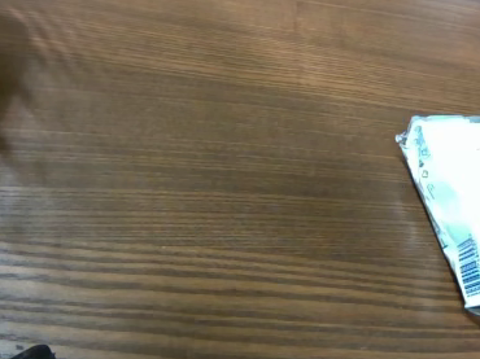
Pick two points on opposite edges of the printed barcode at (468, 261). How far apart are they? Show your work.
Actual span: about 2.9 cm
Opposite edges: (463, 241), (476, 294)
Span in pixels = sqrt((476 - 463)^2 + (294 - 241)^2) = 55 px
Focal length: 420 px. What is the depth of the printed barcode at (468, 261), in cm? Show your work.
Distance = focal length * actual span / span in pixels = 420 * 2.9 / 55 = 22.1 cm
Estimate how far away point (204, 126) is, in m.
0.25
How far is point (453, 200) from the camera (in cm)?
23.5
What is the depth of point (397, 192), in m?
0.26
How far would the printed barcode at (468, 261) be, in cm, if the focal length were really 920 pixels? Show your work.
Distance = focal length * actual span / span in pixels = 920 * 2.9 / 55 = 48.5 cm
